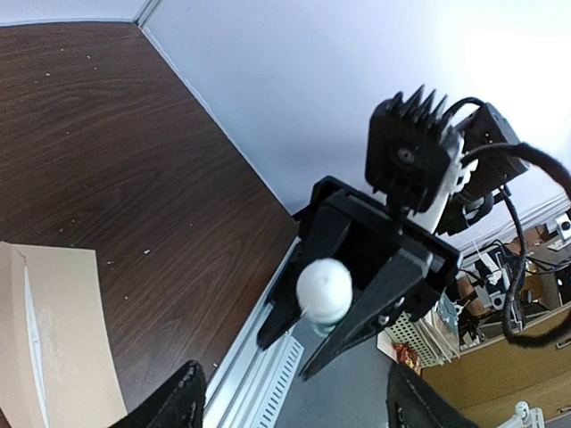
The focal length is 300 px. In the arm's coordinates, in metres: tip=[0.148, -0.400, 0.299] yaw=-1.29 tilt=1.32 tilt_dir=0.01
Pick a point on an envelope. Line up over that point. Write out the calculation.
Envelope: at (58, 376)
Spot straight below the gripper: (99, 402)
Error right in the picture ≈ -0.051 m
Error up in the picture ≈ 0.010 m
Picture right, in the arm's axes = (cos(yaw), sin(yaw)) = (cos(-1.29), sin(-1.29)) = (0.277, -0.961)
Picture up, in the arm's axes = (-sin(yaw), cos(yaw)) = (0.961, 0.277)
Move = error right * picture right + error up * picture up = -0.051 * (0.277, -0.961) + 0.010 * (0.961, 0.277) = (-0.005, 0.052) m
Goal = tip + move = (0.148, -0.400) + (-0.005, 0.052) = (0.143, -0.348) m
Distance to move = sqrt((-0.005)^2 + 0.052^2) = 0.052 m
Lined up to begin with (within 0.02 m)? 0.052 >= 0.02, so no
